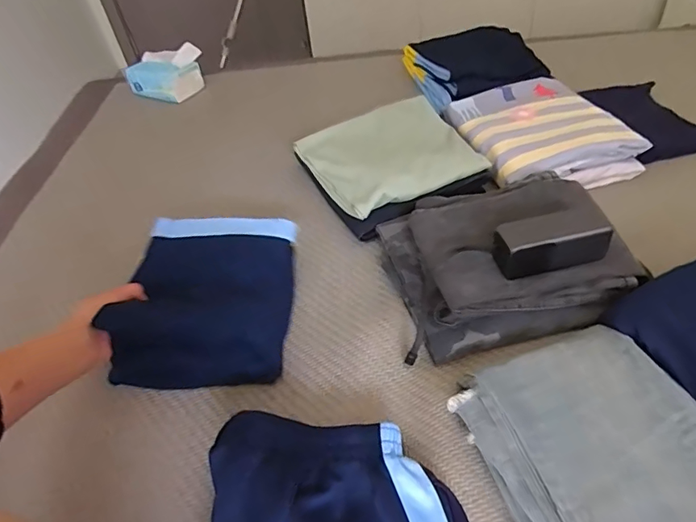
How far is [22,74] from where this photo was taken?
1056 mm

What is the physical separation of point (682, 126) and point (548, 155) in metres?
0.351

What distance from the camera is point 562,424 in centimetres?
47.7

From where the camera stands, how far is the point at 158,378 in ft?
1.974

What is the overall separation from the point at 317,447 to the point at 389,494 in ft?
0.263

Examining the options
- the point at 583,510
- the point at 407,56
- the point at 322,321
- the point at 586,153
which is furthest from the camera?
the point at 407,56

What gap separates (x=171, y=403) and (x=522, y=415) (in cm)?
39.8

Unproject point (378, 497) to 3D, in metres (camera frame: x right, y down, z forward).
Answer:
(0.028, 0.218, 0.452)

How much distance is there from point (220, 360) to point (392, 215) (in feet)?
1.093

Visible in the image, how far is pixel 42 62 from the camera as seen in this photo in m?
1.115

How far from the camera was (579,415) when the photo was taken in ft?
1.580

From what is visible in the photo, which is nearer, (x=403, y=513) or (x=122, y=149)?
(x=403, y=513)

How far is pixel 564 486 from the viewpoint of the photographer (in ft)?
1.438

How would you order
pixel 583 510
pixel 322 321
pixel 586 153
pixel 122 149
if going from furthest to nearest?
pixel 122 149, pixel 586 153, pixel 322 321, pixel 583 510

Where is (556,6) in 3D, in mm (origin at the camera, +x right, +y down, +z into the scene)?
(804, -978, 1861)

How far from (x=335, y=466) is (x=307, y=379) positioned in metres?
0.146

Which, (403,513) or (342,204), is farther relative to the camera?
(342,204)

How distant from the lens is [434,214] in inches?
27.51

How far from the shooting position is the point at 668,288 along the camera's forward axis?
0.556 meters

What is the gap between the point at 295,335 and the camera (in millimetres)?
651

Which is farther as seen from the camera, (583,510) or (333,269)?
(333,269)

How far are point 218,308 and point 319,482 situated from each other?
0.815 feet

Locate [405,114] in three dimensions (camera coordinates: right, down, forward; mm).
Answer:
(103, -261, 875)
